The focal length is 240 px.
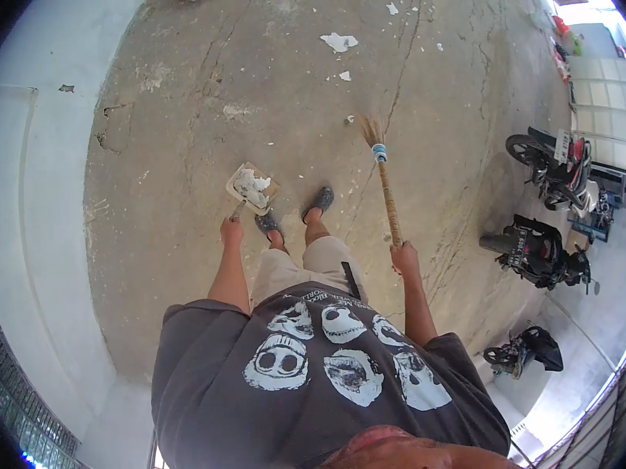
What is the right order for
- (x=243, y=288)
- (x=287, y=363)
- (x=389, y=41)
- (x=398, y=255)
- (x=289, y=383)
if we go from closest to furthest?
1. (x=289, y=383)
2. (x=287, y=363)
3. (x=243, y=288)
4. (x=398, y=255)
5. (x=389, y=41)

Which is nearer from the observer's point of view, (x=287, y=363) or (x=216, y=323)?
(x=287, y=363)

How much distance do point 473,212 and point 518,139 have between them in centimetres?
79.4

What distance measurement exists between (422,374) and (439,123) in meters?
1.62

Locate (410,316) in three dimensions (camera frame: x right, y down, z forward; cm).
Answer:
(23.2, 19.7, 51.5)

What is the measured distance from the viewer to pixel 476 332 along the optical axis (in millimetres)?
2063

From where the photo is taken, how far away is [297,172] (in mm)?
1353

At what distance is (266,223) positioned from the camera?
1.37 m

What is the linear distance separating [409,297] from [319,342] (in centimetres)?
29.2

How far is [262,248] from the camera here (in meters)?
1.38

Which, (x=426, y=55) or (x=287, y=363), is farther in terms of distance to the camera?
(x=426, y=55)

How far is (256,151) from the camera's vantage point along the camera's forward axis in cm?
126.9

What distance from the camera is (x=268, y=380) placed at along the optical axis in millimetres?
233

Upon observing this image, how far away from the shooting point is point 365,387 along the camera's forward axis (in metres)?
0.25

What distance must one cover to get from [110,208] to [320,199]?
56.02 inches

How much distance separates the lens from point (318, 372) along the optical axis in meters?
0.26

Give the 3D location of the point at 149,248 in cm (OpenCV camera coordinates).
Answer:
(-105.5, 9.0, 129.4)

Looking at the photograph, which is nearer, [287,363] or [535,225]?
[287,363]

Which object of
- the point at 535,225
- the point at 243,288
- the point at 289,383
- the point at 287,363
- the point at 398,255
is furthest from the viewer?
the point at 535,225

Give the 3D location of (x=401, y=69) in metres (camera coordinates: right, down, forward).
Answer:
(0.566, -1.072, 1.213)

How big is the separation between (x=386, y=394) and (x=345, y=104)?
4.647ft

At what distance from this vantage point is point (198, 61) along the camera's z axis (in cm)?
104.2

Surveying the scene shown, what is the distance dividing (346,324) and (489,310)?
2622 mm
